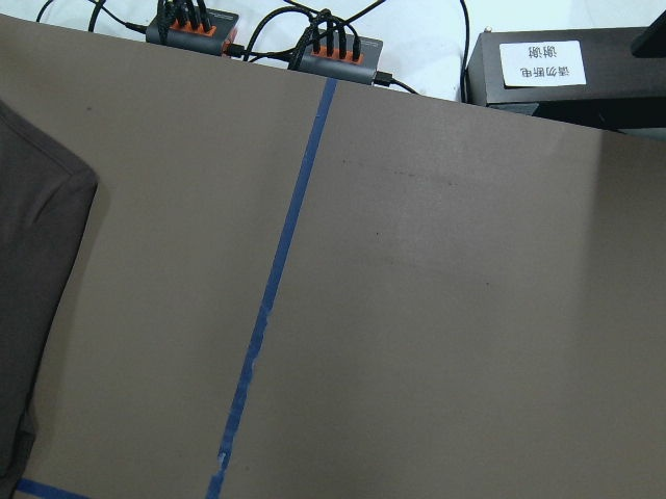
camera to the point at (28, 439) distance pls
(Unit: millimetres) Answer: About 384 millimetres from the camera.
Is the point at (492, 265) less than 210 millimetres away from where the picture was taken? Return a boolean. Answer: false
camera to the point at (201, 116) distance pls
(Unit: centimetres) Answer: I'd estimate 44.5 centimetres.
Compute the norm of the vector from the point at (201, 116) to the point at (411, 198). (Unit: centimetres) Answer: Best guess: 20.7 centimetres.
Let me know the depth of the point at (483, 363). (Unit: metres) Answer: Somewhere near 0.385 metres.
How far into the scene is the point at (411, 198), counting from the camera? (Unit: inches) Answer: I'd estimate 16.5 inches.
